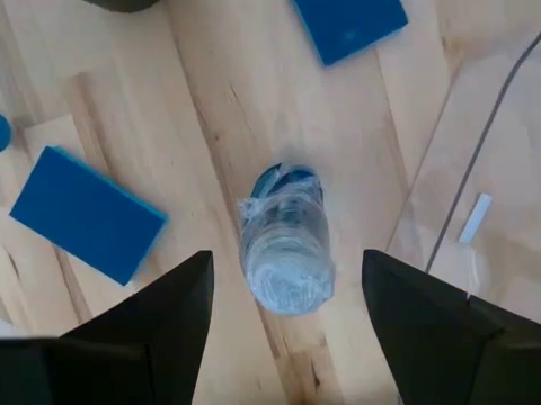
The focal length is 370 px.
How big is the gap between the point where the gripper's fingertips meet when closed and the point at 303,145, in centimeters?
17.9

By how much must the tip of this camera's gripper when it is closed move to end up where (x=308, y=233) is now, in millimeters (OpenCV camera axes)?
(7, -9, 23)

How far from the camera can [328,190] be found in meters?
0.282

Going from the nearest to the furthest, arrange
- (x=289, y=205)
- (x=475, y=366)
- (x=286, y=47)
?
(x=475, y=366), (x=289, y=205), (x=286, y=47)

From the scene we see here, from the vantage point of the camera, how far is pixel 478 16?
26.3 centimetres

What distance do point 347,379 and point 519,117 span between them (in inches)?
9.64

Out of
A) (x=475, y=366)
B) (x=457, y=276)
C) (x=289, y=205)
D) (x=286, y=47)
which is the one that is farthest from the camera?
(x=457, y=276)

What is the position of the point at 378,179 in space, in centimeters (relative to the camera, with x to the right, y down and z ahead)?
(8.1, -1.7, 28.0)

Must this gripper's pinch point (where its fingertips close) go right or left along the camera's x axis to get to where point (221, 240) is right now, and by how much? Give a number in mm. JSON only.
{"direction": "left", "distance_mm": 45}

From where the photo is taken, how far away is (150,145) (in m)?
0.275

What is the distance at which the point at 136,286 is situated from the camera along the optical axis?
29.2cm

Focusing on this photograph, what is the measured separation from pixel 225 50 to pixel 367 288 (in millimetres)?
220

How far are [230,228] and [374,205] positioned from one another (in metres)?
0.113

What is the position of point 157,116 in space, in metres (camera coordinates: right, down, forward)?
(-0.086, -0.065, 0.272)

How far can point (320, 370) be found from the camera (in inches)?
12.00

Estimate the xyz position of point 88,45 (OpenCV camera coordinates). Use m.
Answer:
(-0.135, -0.116, 0.263)

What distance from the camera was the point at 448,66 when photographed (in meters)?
0.268

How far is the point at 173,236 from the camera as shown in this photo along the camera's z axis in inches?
11.27

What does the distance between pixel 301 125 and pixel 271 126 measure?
0.023 metres

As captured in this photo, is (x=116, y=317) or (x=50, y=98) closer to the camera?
(x=116, y=317)

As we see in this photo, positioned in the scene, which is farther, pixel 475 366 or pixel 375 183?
pixel 375 183

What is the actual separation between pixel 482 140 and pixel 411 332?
0.246 m

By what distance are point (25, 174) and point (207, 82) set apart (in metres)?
0.161

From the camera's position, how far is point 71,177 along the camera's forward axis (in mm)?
269

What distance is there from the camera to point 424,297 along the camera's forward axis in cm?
7.4

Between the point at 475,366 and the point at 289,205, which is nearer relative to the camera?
the point at 475,366

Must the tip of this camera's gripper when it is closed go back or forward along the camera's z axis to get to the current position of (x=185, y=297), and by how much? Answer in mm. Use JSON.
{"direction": "back", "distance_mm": 34}
